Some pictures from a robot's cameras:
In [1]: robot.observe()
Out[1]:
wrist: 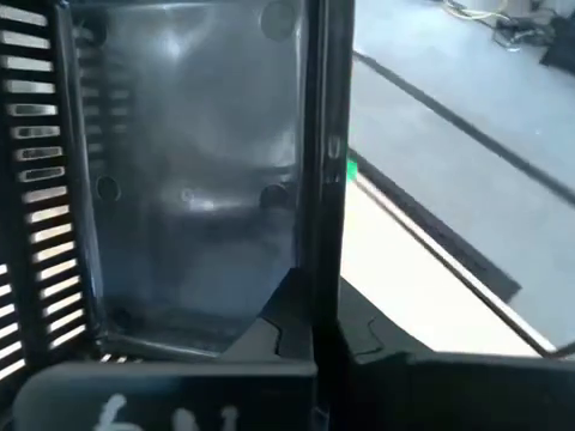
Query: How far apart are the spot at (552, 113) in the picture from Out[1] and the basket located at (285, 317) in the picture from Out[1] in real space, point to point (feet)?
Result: 8.5 ft
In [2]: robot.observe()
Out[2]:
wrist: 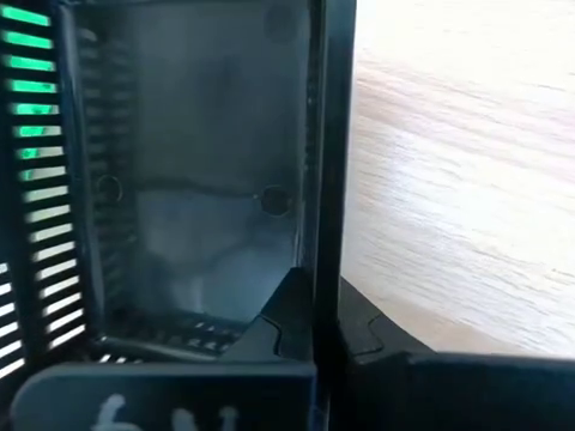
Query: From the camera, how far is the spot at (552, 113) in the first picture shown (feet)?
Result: 7.1 ft
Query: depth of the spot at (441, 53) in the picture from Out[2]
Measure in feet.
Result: 0.5 ft
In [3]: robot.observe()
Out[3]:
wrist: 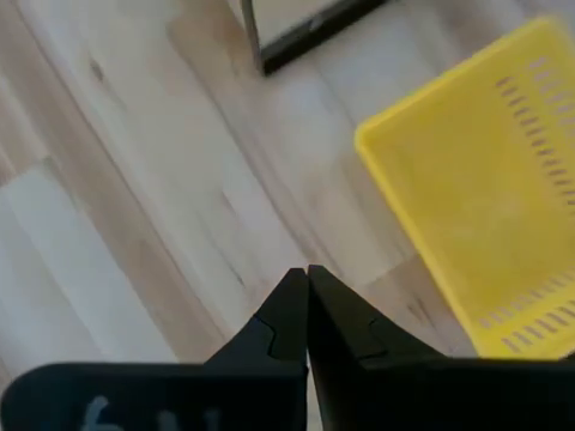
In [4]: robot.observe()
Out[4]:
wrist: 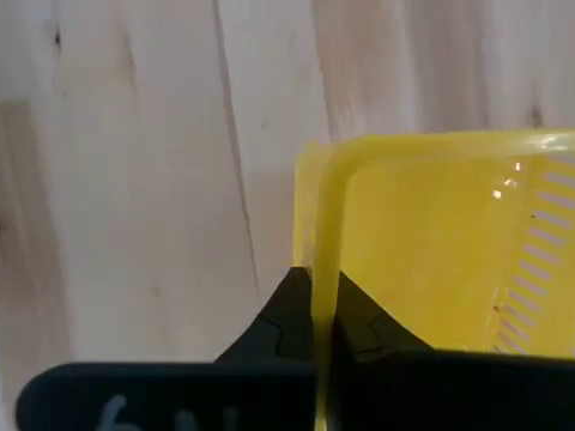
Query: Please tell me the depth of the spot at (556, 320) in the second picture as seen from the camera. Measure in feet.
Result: 0.4 ft
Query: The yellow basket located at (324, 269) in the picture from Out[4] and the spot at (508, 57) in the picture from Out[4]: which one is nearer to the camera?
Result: the yellow basket located at (324, 269) in the picture from Out[4]
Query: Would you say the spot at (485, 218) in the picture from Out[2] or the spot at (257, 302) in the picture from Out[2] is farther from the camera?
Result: the spot at (257, 302) in the picture from Out[2]
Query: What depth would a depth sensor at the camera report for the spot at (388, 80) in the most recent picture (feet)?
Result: 0.6 ft
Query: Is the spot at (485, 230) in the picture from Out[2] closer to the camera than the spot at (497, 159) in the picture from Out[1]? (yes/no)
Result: yes
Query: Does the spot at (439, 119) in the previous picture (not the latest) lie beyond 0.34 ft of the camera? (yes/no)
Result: yes
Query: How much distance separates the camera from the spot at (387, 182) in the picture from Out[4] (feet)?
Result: 0.6 ft
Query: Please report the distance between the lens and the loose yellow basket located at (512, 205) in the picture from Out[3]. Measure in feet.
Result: 0.8 ft
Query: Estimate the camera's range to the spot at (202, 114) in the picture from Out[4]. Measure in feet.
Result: 0.6 ft
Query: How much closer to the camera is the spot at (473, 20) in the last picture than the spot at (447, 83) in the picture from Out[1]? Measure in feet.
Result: 6.8 ft
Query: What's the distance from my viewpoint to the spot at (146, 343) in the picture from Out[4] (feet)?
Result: 0.6 ft
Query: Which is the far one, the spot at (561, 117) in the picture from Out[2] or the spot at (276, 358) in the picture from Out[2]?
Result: the spot at (561, 117) in the picture from Out[2]
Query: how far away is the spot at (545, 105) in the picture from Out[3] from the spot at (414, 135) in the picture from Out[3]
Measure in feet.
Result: 0.2 ft
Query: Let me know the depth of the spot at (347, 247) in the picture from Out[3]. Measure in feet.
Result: 0.8 ft
